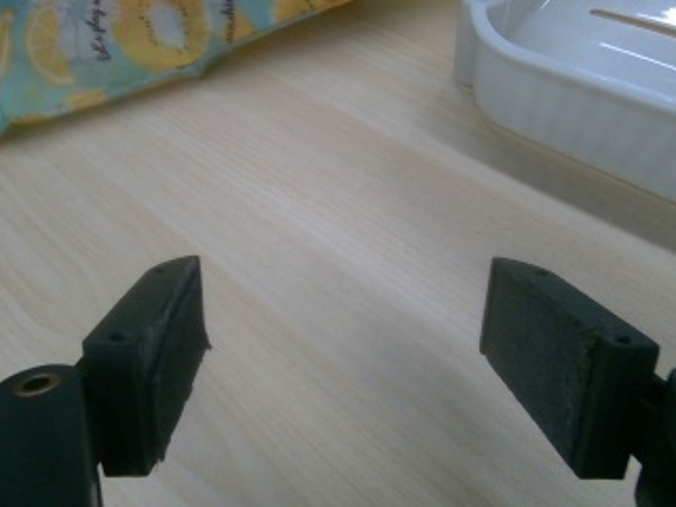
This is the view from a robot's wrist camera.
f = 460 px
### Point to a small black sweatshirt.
I can't spot any small black sweatshirt.

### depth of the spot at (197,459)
142 millimetres.

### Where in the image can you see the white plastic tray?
(615,96)

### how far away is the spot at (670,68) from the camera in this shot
178 millimetres.

